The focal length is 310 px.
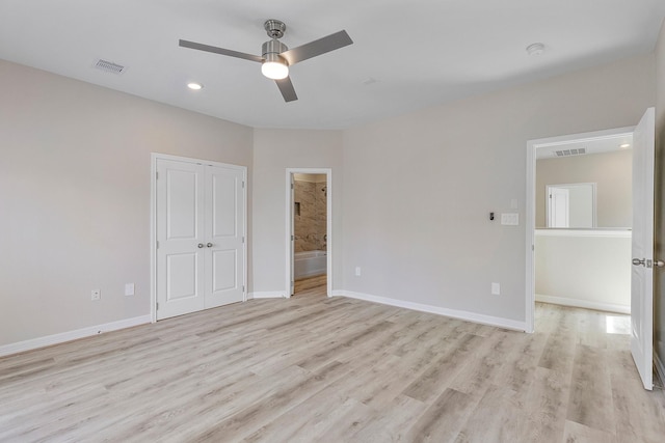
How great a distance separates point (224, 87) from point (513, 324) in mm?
4155

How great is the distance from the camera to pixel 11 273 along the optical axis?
9.45ft

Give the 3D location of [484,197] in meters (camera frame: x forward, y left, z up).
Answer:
(3.70, -1.80, 0.28)

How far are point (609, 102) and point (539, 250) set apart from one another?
2.47 meters

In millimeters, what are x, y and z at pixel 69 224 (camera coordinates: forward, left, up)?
(3201, 2696, -32)

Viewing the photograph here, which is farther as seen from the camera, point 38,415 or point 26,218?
point 26,218

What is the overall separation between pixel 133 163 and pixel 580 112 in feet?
15.8

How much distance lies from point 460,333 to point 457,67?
2.74 metres

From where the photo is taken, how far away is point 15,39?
254 cm

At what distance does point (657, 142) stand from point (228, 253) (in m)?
4.84

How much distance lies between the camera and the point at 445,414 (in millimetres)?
1982

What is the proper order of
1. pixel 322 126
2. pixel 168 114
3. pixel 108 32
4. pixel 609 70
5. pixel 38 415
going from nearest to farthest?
pixel 38 415, pixel 108 32, pixel 609 70, pixel 168 114, pixel 322 126

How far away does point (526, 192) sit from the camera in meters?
3.39

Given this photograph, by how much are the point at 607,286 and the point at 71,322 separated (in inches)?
254

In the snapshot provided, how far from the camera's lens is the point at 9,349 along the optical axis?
9.43ft

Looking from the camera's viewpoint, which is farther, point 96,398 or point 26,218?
point 26,218

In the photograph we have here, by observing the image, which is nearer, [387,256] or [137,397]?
[137,397]

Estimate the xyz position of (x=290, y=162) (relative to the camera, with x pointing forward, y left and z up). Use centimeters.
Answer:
(498, 67, 94)

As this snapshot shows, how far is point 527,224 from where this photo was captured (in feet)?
11.1

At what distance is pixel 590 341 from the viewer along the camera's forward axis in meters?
3.15

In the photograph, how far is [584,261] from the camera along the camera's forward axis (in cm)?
440

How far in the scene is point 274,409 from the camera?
2.04 m

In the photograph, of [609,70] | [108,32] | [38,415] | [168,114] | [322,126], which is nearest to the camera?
[38,415]
